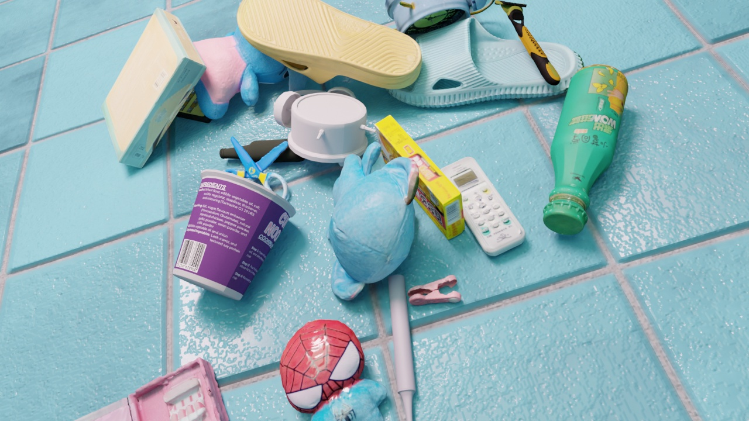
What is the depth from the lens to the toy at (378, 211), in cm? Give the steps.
Edges: (371, 143), (355, 297)
Physical span across the line of sight ≈ 17.8 cm
Apparent span = √((371 - 355)² + (297 - 143)²) = 155 px
Focal length ≈ 540 px
Depth = focal length × physical span / apparent span = 540 × 17.8 / 155 = 62.0 cm
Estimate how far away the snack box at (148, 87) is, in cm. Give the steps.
Edges: (187, 33), (117, 157)
Physical span across the line of sight ≈ 21.2 cm
Apparent span = √((187 - 117)² + (157 - 33)²) = 142 px
Depth = focal length × physical span / apparent span = 540 × 21.2 / 142 = 80.6 cm
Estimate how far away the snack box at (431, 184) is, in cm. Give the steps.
Edges: (376, 123), (464, 229)
Physical span across the line of sight ≈ 16.4 cm
Apparent span = √((464 - 376)² + (229 - 123)²) = 138 px
Depth = focal length × physical span / apparent span = 540 × 16.4 / 138 = 64.2 cm
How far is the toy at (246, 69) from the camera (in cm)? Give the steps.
Edges: (195, 93), (286, 67)
Physical span across the line of sight ≈ 14.4 cm
Apparent span = √((286 - 195)² + (93 - 67)²) = 95 px
Depth = focal length × physical span / apparent span = 540 × 14.4 / 95 = 81.9 cm
